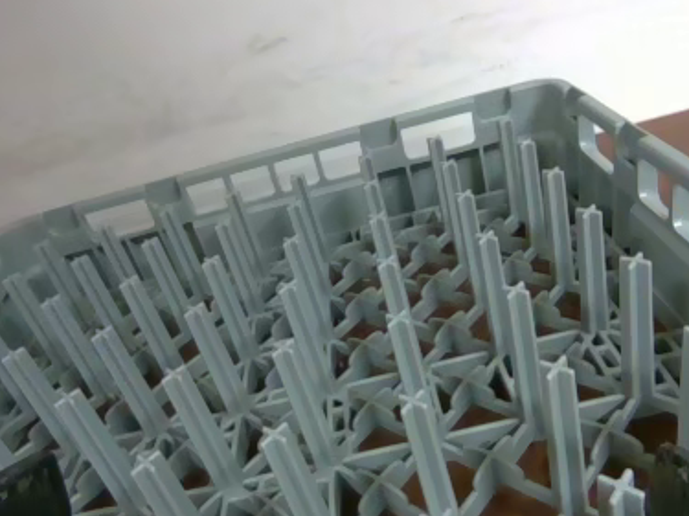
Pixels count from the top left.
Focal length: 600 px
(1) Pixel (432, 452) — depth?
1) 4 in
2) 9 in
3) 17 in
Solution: 2
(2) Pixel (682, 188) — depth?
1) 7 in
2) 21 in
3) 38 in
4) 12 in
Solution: 4
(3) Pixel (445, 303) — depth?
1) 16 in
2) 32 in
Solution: 1
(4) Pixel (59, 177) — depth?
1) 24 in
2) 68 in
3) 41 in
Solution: 1
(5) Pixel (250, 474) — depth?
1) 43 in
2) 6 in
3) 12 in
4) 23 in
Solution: 3
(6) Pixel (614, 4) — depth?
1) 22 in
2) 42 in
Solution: 1
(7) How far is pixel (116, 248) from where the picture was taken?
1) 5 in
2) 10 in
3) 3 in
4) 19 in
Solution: 4
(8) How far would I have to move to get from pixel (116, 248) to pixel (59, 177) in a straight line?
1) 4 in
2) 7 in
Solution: 2
